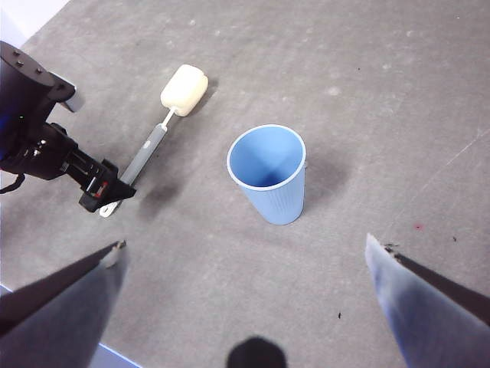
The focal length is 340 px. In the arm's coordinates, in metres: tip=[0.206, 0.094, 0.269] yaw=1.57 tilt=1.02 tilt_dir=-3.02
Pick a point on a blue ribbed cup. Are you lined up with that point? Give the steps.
Blue ribbed cup: pixel (266, 157)
Going straight down, the gripper lands at: (298, 365)
Error right in the image ≈ -0.016 m
Error up in the image ≈ 0.204 m
Image right, in the arm's axes = (cos(yaw), sin(yaw)) = (cos(1.57), sin(1.57)) = (0.001, 1.000)
Image up, in the arm's axes = (-sin(yaw), cos(yaw)) = (-1.000, 0.001)
Move = error right * image right + error up * image up = -0.016 * (0.001, 1.000) + 0.204 * (-1.000, 0.001) = (-0.204, -0.016) m
New position = tip + move = (0.206, 0.094) + (-0.204, -0.016) = (0.002, 0.078) m
Length of the move = sqrt((-0.204)^2 + (-0.016)^2) = 0.205 m
Lined up (within 0.02 m)? 0.205 >= 0.02, so no
